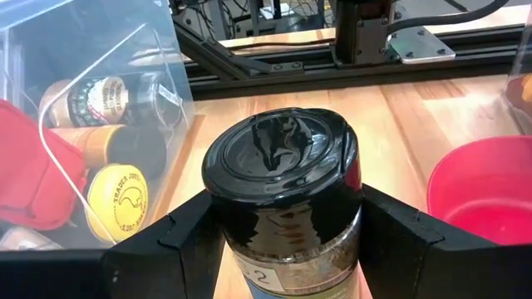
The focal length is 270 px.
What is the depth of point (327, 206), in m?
0.066
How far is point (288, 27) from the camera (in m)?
2.240
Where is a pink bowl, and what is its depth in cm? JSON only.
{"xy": [487, 187], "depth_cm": 16.2}
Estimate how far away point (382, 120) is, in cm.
24.4
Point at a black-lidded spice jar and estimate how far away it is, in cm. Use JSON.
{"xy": [283, 179], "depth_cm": 6.7}
